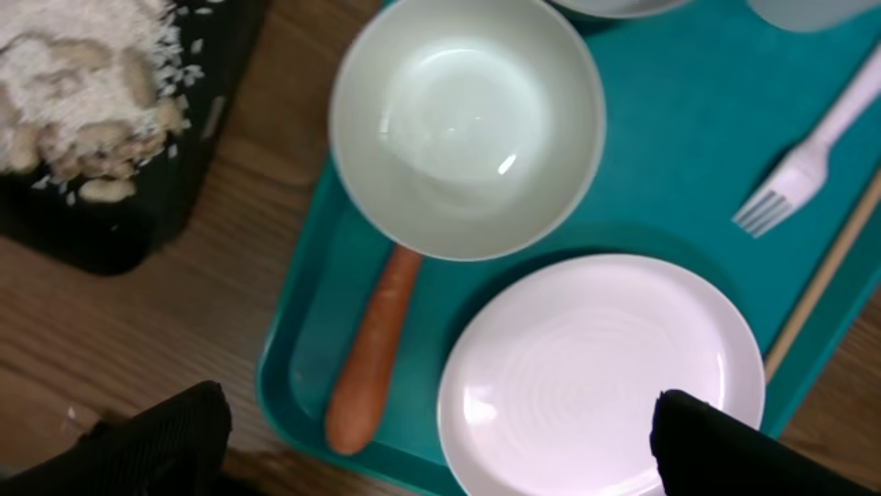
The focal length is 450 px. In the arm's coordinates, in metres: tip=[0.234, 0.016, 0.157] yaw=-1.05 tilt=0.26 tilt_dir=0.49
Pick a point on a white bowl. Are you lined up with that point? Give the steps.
White bowl: at (470, 105)
Going straight down, the gripper lands at: (437, 251)
Error right in the picture ≈ 0.017 m
Error up in the picture ≈ 0.079 m
Picture right, in the arm's axes = (cos(yaw), sin(yaw)) = (cos(-1.05), sin(-1.05)) = (0.498, -0.867)
Picture up, in the arm's axes = (-sin(yaw), cos(yaw)) = (0.867, 0.498)
Move = error right · picture right + error up · picture up = 0.017 · (0.498, -0.867) + 0.079 · (0.867, 0.498) = (0.077, 0.025) m
Goal = tip + move = (0.234, 0.016) + (0.077, 0.025) = (0.311, 0.041) m
Distance to move = √(0.077² + 0.025²) = 0.081 m
Lined up (within 0.02 m)? 0.081 ≥ 0.02, so no
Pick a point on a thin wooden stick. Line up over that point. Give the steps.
Thin wooden stick: at (812, 294)
Going straight down, the gripper lands at: (437, 251)
Error right in the picture ≈ 0.218 m
Error up in the picture ≈ -0.022 m
Picture right, in the arm's axes = (cos(yaw), sin(yaw)) = (cos(-1.05), sin(-1.05)) = (0.498, -0.867)
Picture up, in the arm's axes = (-sin(yaw), cos(yaw)) = (0.867, 0.498)
Move = error right · picture right + error up · picture up = 0.218 · (0.498, -0.867) + (-0.022) · (0.867, 0.498) = (0.089, -0.200) m
Goal = tip + move = (0.234, 0.016) + (0.089, -0.200) = (0.323, -0.184) m
Distance to move = √(0.089² + (-0.200)²) = 0.219 m
Lined up to begin with (within 0.02 m)? 0.219 ≥ 0.02, so no
